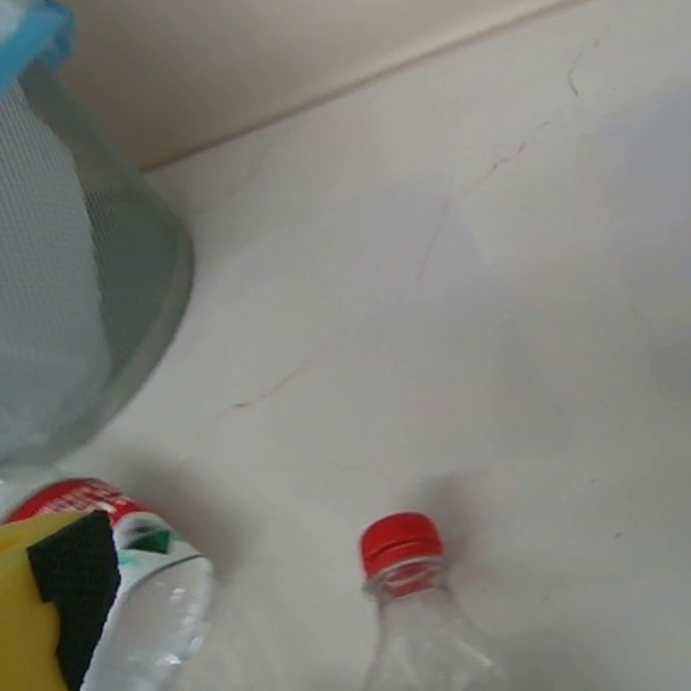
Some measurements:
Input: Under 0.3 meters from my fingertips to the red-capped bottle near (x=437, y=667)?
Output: Yes
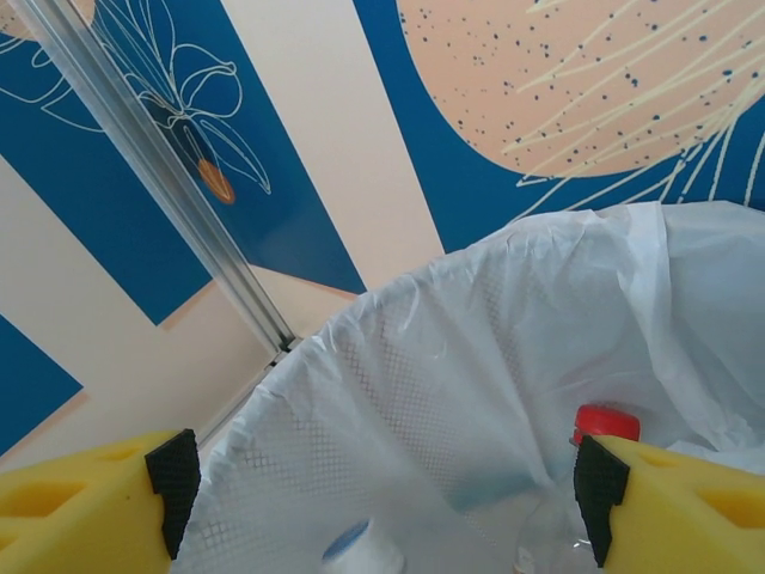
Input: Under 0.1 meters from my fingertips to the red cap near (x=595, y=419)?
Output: No
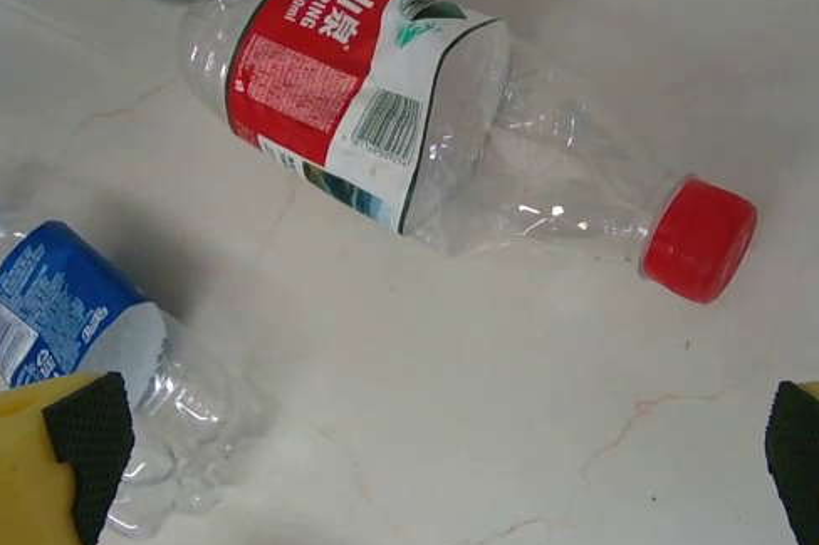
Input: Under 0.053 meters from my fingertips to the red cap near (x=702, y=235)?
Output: No
